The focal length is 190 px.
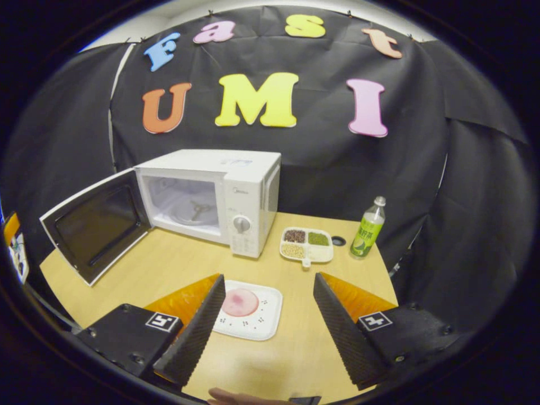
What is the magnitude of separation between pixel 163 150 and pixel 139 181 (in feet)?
1.302

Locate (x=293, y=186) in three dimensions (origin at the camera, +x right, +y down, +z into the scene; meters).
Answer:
(0.099, -0.075, 0.732)

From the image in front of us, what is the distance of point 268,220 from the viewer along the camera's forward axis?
485 millimetres

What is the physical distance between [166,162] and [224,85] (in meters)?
0.443

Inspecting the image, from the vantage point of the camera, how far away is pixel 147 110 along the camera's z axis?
25.27 inches

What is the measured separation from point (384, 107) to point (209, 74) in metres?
0.741

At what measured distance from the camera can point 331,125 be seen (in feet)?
1.948

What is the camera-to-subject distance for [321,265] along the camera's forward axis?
0.449 meters

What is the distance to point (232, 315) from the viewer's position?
0.286 metres

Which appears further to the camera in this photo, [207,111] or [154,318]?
[207,111]

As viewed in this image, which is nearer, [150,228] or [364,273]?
[364,273]

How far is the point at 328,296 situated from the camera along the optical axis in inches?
4.12

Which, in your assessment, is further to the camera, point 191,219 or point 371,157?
point 371,157

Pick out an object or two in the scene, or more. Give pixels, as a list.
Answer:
- microwave (208, 194)

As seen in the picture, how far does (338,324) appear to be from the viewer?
77mm

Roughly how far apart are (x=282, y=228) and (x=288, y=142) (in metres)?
0.368

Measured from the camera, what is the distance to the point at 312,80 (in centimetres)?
53.0

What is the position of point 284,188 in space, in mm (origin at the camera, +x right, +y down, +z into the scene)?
(60, -65, 742)
